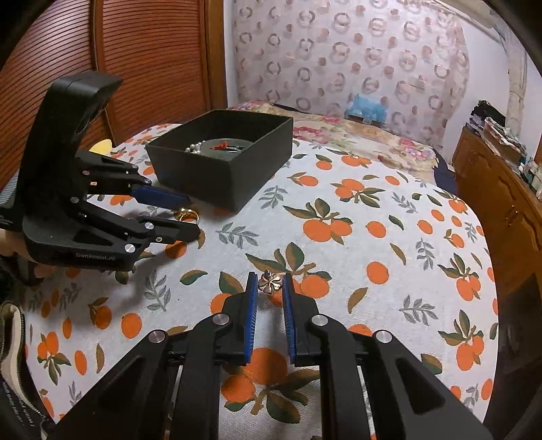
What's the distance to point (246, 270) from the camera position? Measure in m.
0.154 m
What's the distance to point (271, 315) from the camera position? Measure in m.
0.130 m
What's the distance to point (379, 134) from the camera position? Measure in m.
1.050 m
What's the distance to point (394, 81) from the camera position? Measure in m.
1.252 m
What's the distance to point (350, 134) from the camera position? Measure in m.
1.048 m
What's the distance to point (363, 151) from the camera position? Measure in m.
0.905 m
